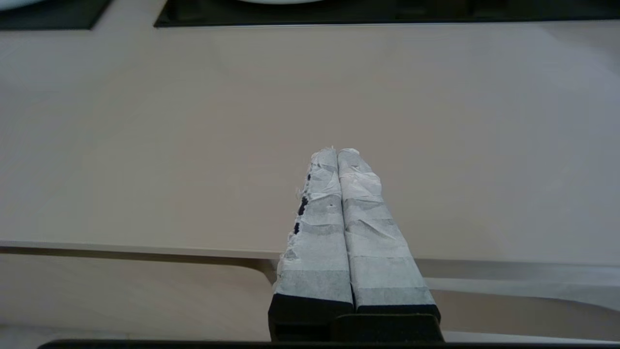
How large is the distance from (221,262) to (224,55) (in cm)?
24.5

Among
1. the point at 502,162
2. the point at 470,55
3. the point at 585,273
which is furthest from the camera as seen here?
the point at 470,55

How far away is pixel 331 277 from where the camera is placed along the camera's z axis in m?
0.079

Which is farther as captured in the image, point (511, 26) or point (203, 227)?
point (511, 26)

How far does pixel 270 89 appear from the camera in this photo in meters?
0.327

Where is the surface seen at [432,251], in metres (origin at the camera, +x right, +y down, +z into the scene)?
(0.086, 0.052, 0.223)

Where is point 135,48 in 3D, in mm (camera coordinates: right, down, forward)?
(-214, -160, 381)

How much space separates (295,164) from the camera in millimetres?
273

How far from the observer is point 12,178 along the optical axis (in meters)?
0.281

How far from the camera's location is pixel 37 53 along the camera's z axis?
15.20 inches

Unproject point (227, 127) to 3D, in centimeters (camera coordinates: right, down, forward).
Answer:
(-8.0, -5.0, 30.1)

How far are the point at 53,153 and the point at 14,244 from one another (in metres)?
0.090

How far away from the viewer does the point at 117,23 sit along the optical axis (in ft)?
1.355

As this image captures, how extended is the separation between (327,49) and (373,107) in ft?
0.335

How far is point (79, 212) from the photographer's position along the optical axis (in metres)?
0.257

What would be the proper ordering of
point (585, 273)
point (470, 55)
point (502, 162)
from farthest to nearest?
point (470, 55)
point (502, 162)
point (585, 273)

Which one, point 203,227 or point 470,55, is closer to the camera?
point 203,227

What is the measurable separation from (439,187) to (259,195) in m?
0.145

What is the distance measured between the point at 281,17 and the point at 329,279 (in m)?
0.389

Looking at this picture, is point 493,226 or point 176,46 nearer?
point 493,226

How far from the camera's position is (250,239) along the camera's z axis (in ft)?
0.773

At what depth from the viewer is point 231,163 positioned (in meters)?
0.277

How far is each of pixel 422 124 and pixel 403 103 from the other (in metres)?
0.030
